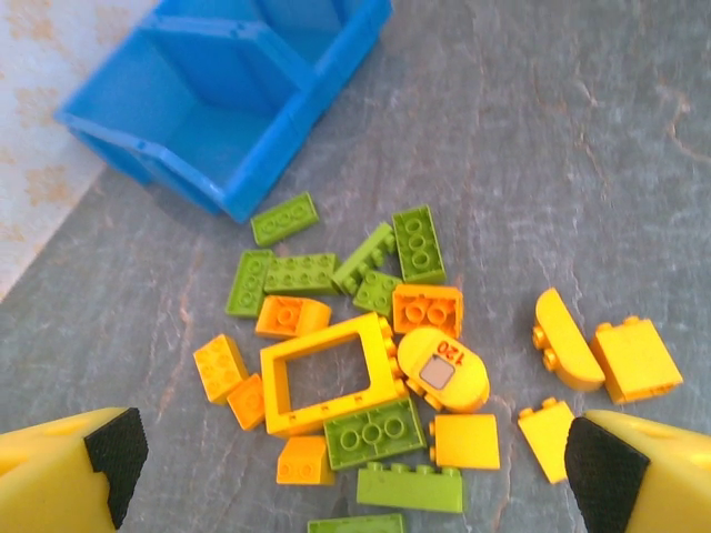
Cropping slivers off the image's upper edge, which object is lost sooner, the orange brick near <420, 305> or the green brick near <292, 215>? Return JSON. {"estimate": "the green brick"}
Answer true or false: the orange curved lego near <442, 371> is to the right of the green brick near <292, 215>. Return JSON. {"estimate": "true"}
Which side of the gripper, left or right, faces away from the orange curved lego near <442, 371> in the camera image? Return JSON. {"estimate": "left"}
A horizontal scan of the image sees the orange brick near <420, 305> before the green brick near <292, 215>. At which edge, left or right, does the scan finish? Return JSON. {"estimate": "left"}
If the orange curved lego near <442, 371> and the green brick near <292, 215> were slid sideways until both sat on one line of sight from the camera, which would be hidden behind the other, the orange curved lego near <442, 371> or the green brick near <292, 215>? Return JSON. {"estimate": "the green brick"}
